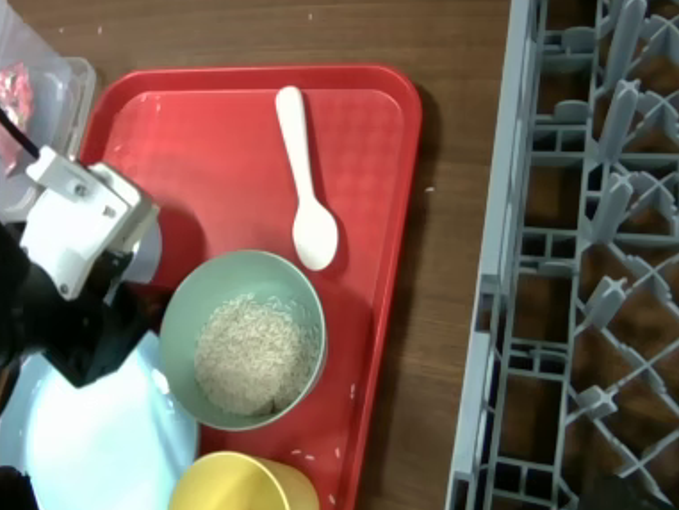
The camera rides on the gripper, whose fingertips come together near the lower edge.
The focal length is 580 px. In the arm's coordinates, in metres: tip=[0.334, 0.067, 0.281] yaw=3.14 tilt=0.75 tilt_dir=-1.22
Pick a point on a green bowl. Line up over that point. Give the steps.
Green bowl: at (243, 271)
Spot straight below the gripper: (447, 460)
Offset right in the picture ≈ -0.130 m
Offset up in the picture ≈ 0.125 m
Picture right, in the arm's axes = (cos(yaw), sin(yaw)) = (cos(3.14), sin(3.14)) = (-1.000, 0.002)
Picture up, in the arm's axes = (-sin(yaw), cos(yaw)) = (-0.002, -1.000)
Move = offset right × picture right + offset up × picture up = -0.130 × (-1.000, 0.002) + 0.125 × (-0.002, -1.000) = (0.130, -0.125) m
Target = tip + move = (0.334, 0.067) + (0.130, -0.125) = (0.464, -0.058) m
Length of the move = √(0.130² + (-0.125)²) = 0.180 m
Already lined up (within 0.02 m)? 0.180 ≥ 0.02, so no
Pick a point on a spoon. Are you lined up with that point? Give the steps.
Spoon: at (314, 223)
Spot straight below the gripper: (447, 460)
Offset right in the picture ≈ -0.084 m
Offset up in the picture ≈ 0.164 m
Picture right, in the arm's axes = (cos(yaw), sin(yaw)) = (cos(3.14), sin(3.14)) = (-1.000, 0.002)
Picture up, in the arm's axes = (-sin(yaw), cos(yaw)) = (-0.002, -1.000)
Move = offset right × picture right + offset up × picture up = -0.084 × (-1.000, 0.002) + 0.164 × (-0.002, -1.000) = (0.084, -0.164) m
Target = tip + move = (0.334, 0.067) + (0.084, -0.164) = (0.418, -0.097) m
Length of the move = √(0.084² + (-0.164)²) = 0.184 m
Lined up (within 0.02 m)? 0.184 ≥ 0.02, so no
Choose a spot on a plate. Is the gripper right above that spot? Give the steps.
Plate: at (100, 439)
Spot straight below the gripper: (447, 460)
Offset right in the picture ≈ -0.261 m
Offset up in the picture ≈ 0.011 m
Picture right, in the arm's axes = (cos(yaw), sin(yaw)) = (cos(3.14), sin(3.14)) = (-1.000, 0.002)
Picture up, in the arm's axes = (-sin(yaw), cos(yaw)) = (-0.002, -1.000)
Move = offset right × picture right + offset up × picture up = -0.261 × (-1.000, 0.002) + 0.011 × (-0.002, -1.000) = (0.261, -0.012) m
Target = tip + move = (0.334, 0.067) + (0.261, -0.012) = (0.595, 0.055) m
Length of the move = √(0.261² + (-0.012)²) = 0.261 m
Lined up (within 0.02 m)? 0.261 ≥ 0.02, so no
